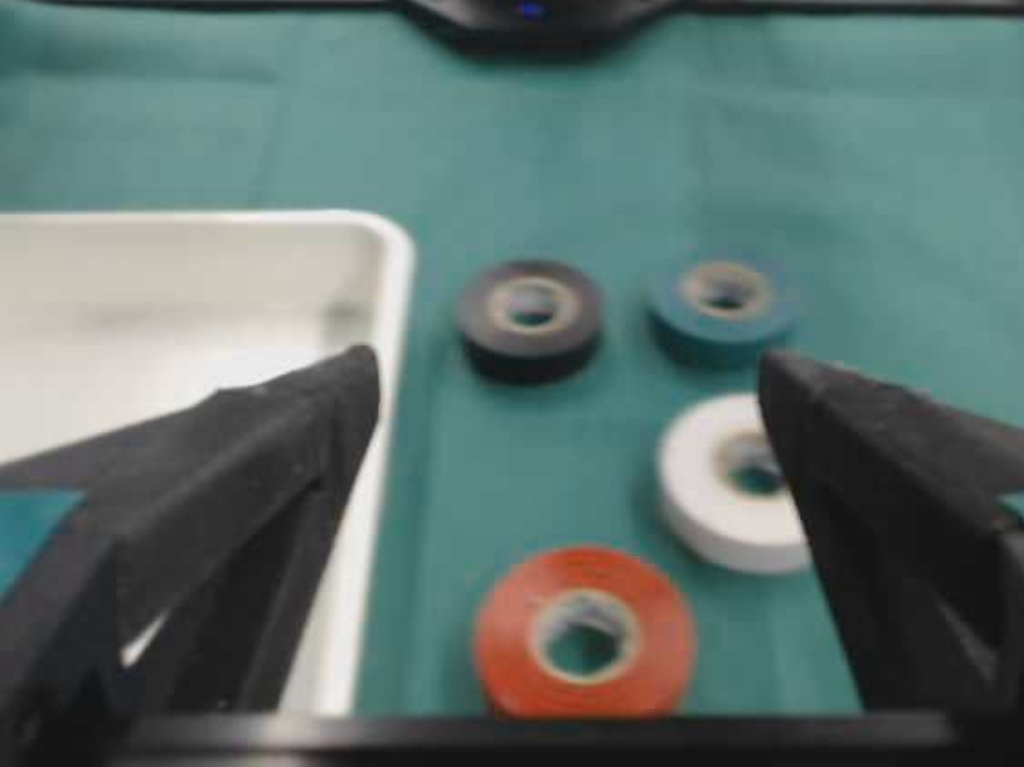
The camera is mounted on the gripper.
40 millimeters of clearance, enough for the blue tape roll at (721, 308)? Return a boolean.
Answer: False
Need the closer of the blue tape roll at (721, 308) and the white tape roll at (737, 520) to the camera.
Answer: The white tape roll
